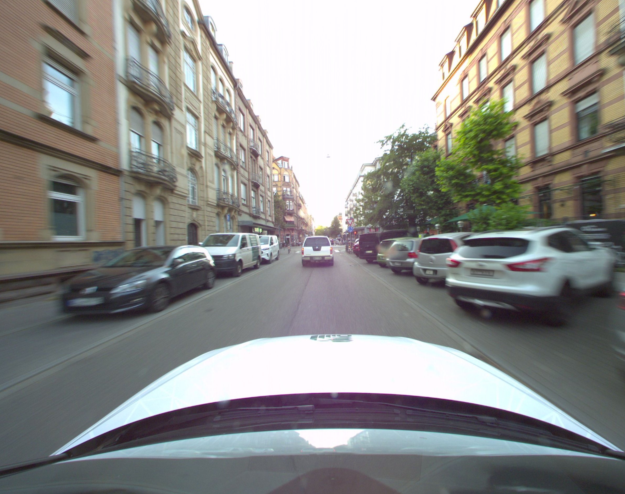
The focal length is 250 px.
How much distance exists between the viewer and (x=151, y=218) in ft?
38.3

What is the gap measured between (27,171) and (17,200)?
82 centimetres

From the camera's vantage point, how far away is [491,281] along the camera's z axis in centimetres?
418

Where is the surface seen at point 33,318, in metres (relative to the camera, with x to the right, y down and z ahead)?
(-5.79, 1.45, 5.73)

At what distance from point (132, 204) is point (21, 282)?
4472mm

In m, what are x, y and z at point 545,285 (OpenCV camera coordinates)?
(3.62, 0.58, 3.74)

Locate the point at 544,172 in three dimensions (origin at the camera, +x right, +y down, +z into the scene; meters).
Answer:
(12.78, -4.05, 13.06)

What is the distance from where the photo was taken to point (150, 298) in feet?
18.2

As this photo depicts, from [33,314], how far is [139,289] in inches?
108

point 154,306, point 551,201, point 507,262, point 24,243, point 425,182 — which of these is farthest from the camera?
point 425,182

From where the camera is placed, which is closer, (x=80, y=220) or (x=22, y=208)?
(x=22, y=208)

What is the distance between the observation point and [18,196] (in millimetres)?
6784

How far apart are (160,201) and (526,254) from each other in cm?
1402

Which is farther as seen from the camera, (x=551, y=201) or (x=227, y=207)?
(x=227, y=207)

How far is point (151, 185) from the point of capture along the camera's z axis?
1153cm

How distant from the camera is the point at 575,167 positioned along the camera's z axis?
11455 mm

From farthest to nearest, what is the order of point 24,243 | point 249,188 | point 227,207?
point 249,188
point 227,207
point 24,243

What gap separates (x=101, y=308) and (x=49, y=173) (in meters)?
5.13

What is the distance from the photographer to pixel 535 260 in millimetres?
3808

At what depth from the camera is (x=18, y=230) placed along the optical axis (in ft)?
22.3

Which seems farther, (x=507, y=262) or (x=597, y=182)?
(x=597, y=182)

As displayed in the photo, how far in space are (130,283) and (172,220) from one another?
885 cm

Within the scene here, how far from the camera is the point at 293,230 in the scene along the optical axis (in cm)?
6179
